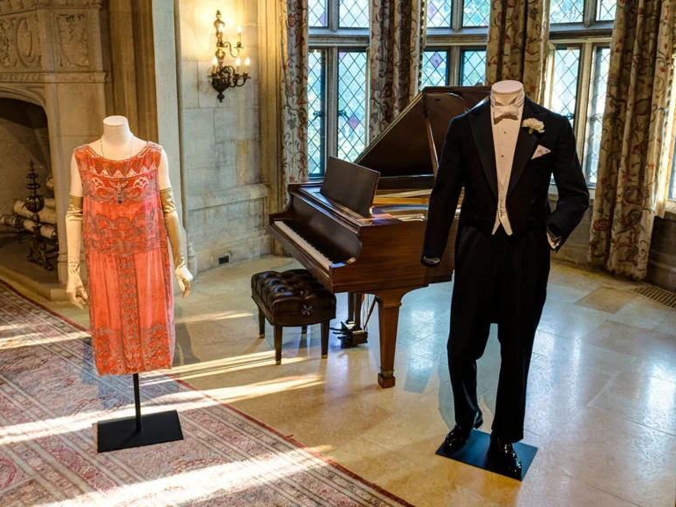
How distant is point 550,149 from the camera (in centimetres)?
312

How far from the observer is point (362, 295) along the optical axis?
16.2ft

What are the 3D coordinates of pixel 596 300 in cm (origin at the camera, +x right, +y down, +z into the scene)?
(222, 40, 604)

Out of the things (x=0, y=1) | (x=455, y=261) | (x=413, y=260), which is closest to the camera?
(x=455, y=261)

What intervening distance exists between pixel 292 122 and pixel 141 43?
1867 millimetres

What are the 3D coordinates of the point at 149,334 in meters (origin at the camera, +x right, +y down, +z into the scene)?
(-0.97, 0.41, 3.49)

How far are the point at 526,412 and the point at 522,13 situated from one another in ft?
13.7

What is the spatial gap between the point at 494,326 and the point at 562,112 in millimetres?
3029

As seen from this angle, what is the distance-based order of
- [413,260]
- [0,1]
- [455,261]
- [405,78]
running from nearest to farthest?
1. [455,261]
2. [413,260]
3. [0,1]
4. [405,78]

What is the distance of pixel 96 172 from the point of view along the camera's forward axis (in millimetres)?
3252

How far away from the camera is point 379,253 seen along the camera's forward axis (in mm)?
3960

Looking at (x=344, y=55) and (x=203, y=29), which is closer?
(x=203, y=29)

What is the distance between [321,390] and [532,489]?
1.43 meters

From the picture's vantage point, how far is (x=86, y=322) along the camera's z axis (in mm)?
5381

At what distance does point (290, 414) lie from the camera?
3968 mm

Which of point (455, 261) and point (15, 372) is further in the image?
point (15, 372)

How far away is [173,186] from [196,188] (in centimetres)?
63

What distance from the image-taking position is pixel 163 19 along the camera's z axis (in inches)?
222

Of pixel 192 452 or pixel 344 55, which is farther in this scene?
pixel 344 55

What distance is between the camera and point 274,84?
22.8ft

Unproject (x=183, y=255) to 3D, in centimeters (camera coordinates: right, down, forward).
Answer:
(-82, 1, 363)

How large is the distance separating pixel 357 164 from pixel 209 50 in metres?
2.62

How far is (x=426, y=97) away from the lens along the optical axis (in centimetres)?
424
